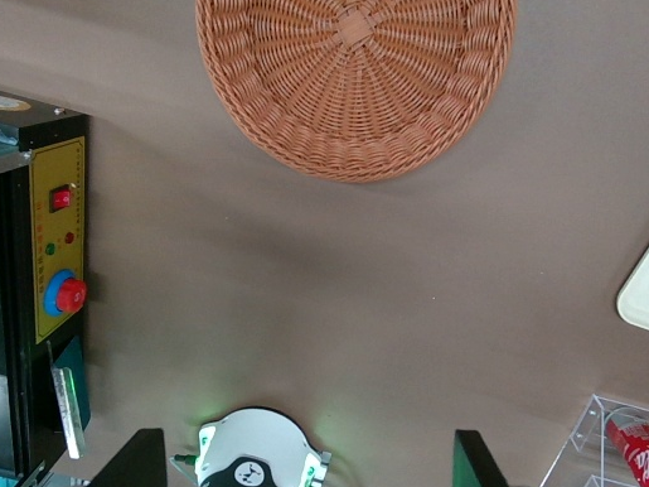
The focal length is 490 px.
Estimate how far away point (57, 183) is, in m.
0.52
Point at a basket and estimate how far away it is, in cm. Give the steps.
Location: (356, 66)
Opposite edges: (209, 76), (500, 76)
Apparent size = 500 - 209 = 291 px
Actual size ~ 27.8 cm
Depth = focal length * actual size / apparent size = 490 * 27.8 / 291 = 46.8 cm
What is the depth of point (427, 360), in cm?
65.9
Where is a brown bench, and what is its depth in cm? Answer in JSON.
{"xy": [447, 261], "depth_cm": 59.7}
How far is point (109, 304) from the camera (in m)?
0.66
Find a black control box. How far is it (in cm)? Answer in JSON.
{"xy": [51, 250], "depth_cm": 54.1}
